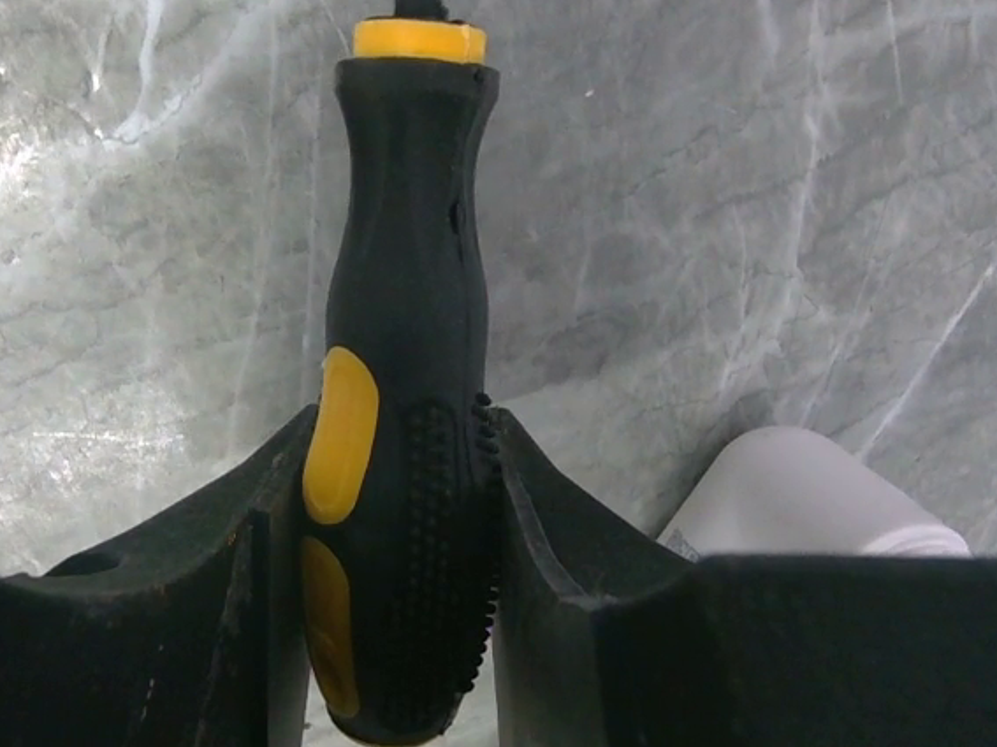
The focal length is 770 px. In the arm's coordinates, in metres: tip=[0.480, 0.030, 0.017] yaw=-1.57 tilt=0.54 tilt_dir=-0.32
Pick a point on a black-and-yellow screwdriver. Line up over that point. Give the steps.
Black-and-yellow screwdriver: at (398, 549)
Going straight down, the gripper lands at: (406, 422)
Error right in the picture ≈ -0.007 m
Error up in the picture ≈ 0.004 m
Picture right, in the arm's axes = (cos(yaw), sin(yaw)) = (cos(-1.57), sin(-1.57)) = (0.001, -1.000)
Picture up, in the arm's axes = (-sin(yaw), cos(yaw)) = (1.000, 0.001)
Move = error right × picture right + error up × picture up = -0.007 × (0.001, -1.000) + 0.004 × (1.000, 0.001) = (0.004, 0.007) m
Target = tip + move = (0.480, 0.030) + (0.004, 0.007) = (0.484, 0.037) m
Length of the move = √(0.004² + 0.007²) = 0.008 m
Lined up to begin with (within 0.02 m)? 0.008 < 0.02, so yes
